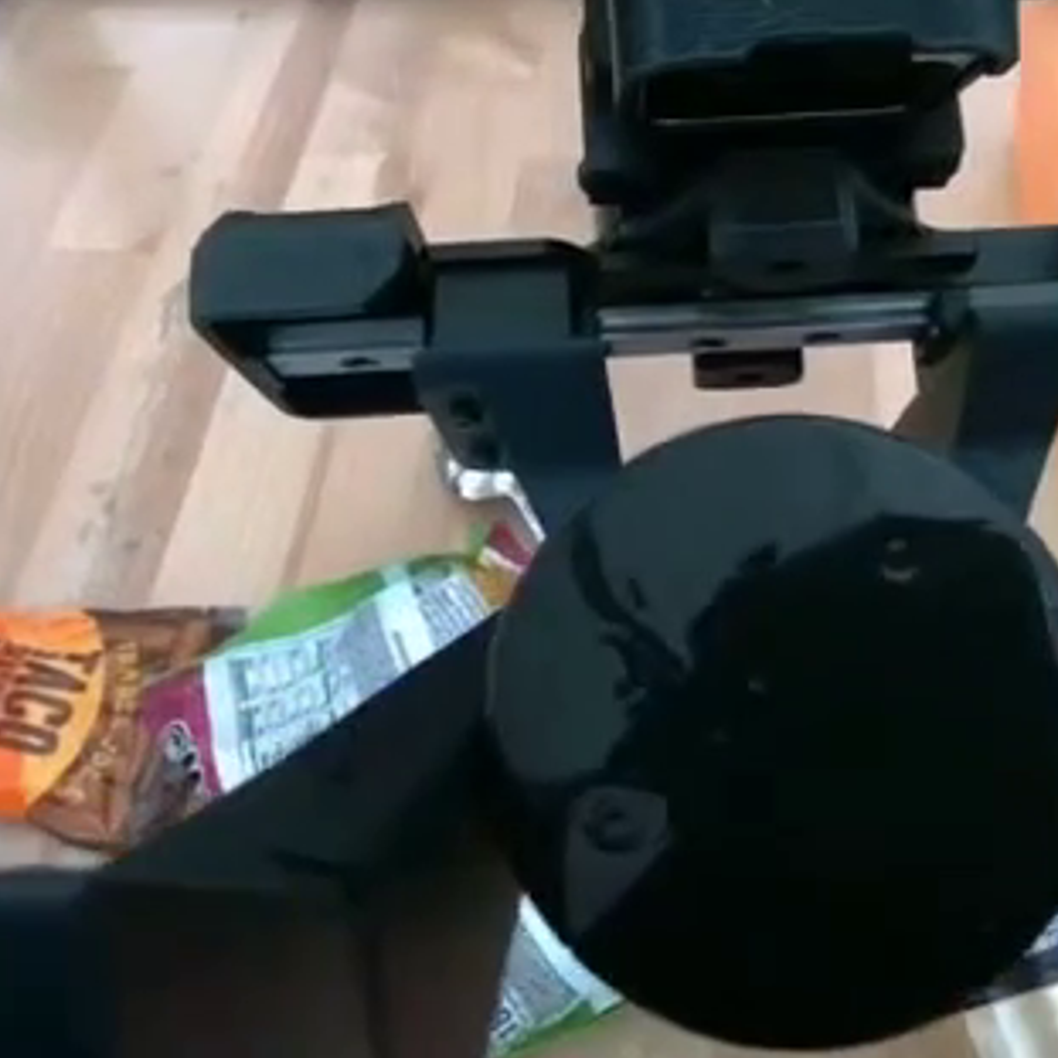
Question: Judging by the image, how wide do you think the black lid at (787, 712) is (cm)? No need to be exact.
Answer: 4 cm

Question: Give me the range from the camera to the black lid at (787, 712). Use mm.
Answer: 77 mm

